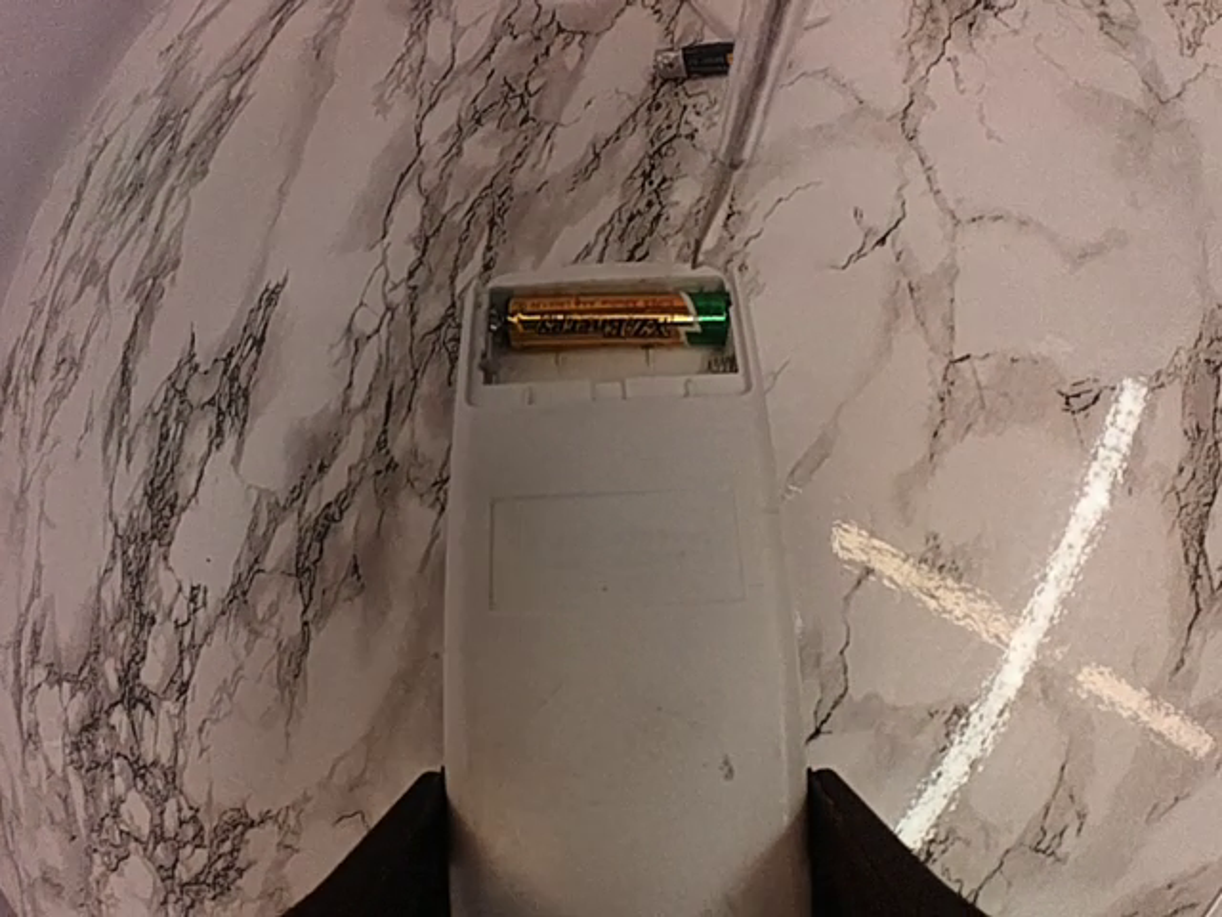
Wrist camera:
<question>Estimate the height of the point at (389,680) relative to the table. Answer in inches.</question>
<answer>0.0 inches</answer>
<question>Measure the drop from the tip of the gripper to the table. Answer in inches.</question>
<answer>2.7 inches</answer>
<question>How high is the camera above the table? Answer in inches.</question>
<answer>6.4 inches</answer>
